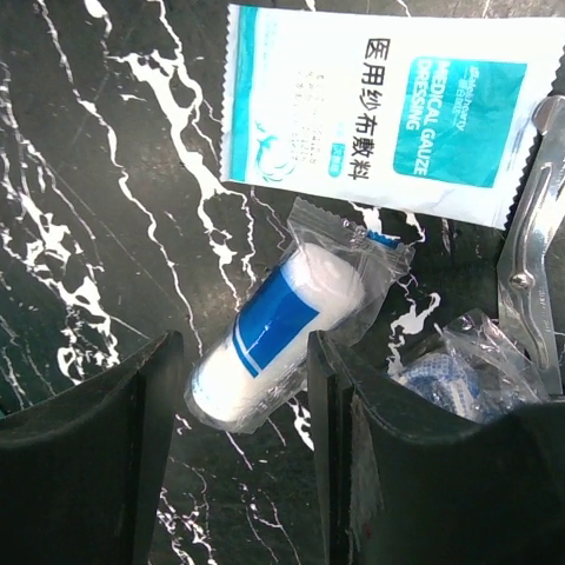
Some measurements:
how much further forward from the gripper tips to the white packet at [379, 111]
Use mm. Roughly is fine. -> about 54 mm
is the white packet at [379, 111] more right than the gripper fingers -> yes
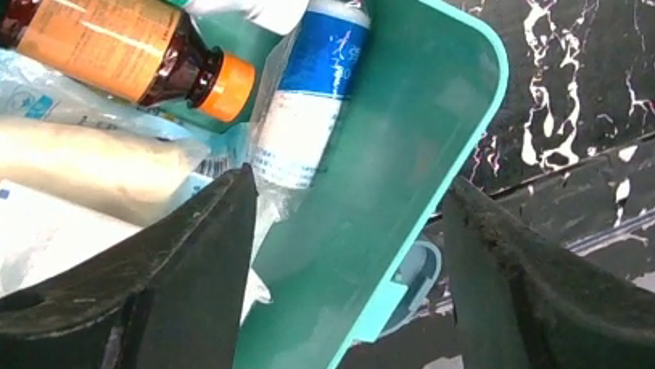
how much further forward from the gripper tips to the orange-brown bottle at [73, 16]
Use mm. Roughly is fine. -> about 90 mm
is the orange-brown bottle at [73, 16] more right than the gripper fingers -> no
